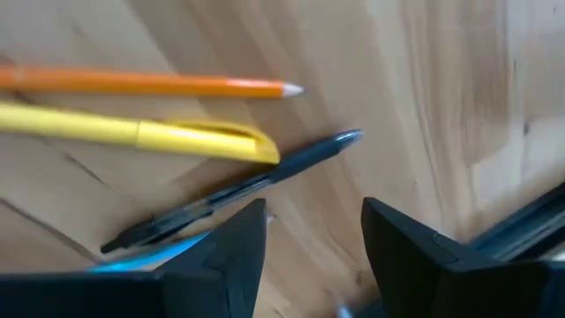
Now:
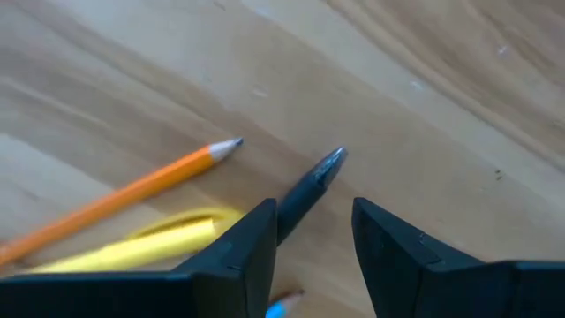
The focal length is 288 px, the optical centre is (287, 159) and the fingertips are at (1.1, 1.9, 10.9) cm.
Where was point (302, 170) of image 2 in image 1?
[325, 131]
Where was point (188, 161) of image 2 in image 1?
[260, 84]
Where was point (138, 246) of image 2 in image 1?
[178, 136]
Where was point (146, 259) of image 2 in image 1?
[183, 149]
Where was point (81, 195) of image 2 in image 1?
[140, 63]
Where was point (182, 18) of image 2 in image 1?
out of view
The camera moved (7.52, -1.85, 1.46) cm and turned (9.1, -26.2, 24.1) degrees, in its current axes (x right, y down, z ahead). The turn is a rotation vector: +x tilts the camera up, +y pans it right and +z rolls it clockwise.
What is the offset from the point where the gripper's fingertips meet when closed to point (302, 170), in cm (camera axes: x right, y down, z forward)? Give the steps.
In image 1: (325, 131)
Lens distortion: small
With the camera's turn undone = (325, 131) rotated by (-9.1, 26.2, -24.1) degrees = (465, 129)
Shift in x = 465 − 302 = 163 px
Pixels from centre = 465 − 287 = 178 px
Depth = (focal length × move right − pixels from centre × move ahead) ÷ shift = (288 × 7.52 − 178 × 1.46) ÷ 163 = (2165.76 − 259.88) ÷ 163 = 1905.88 ÷ 163 = 11.7 cm
Right of the camera = (x − centre x) × depth ÷ focal length = (302 − 287) × 11.7 ÷ 288 = 0.6 cm
Down from the camera = (y − centre y) × depth ÷ focal length = (170 − 159) × 11.7 ÷ 288 = 0.4 cm
Offset = (right, down, depth) − fingertips = (0.6, 0.4, 11.7) − (1.1, 1.9, 10.9) = (-0.5, -1.5, 0.8) cm
Between the fingers? maybe
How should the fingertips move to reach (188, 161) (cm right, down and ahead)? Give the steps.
In image 1: (260, 84)
Lens distortion: small
With the camera's turn undone = (260, 84) rotated by (-9.1, 26.2, -24.1) degrees = (372, 118)
Shift in x = 372 − 188 = 184 px
Pixels from centre = 372 − 287 = 85 px
Depth = (focal length × move right − pixels from centre × move ahead) ÷ shift = (288 × 7.52 − 85 × 1.46) ÷ 184 = (2165.76 − 124.1) ÷ 184 = 2041.66 ÷ 184 = 11.1 cm
Right of the camera = (x − centre x) × depth ÷ focal length = (188 − 287) × 11.1 ÷ 288 = -3.8 cm
Down from the camera = (y − centre y) × depth ÷ focal length = (161 − 159) × 11.1 ÷ 288 = 0.1 cm
Offset = (right, down, depth) − fingertips = (-3.8, 0.1, 11.1) − (1.1, 1.9, 10.9) = (-4.9, -1.8, 0.2) cm
Between the fingers? maybe
